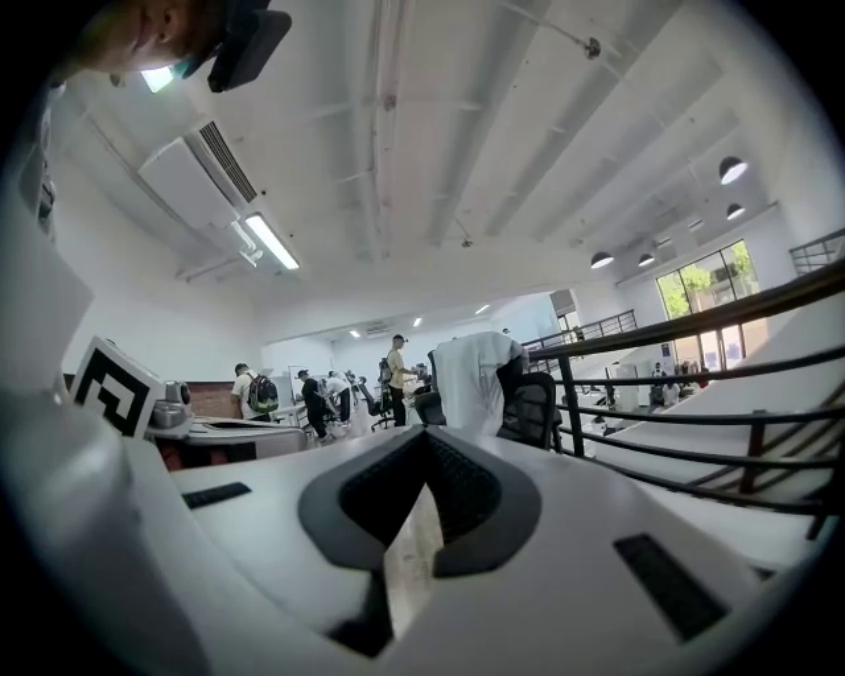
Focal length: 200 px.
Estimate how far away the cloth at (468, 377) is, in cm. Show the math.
Physical size ≈ 20.3 cm
Edges: (436, 367), (500, 388)
Size in pixels = √((500 - 436)² + (388 - 367)²) = 67 px
Depth = focal length × physical size / size in pixels = 200 × 20.3 / 67 = 60.6 cm
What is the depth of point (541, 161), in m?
2.387
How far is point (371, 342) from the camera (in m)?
6.094
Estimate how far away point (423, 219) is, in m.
3.447
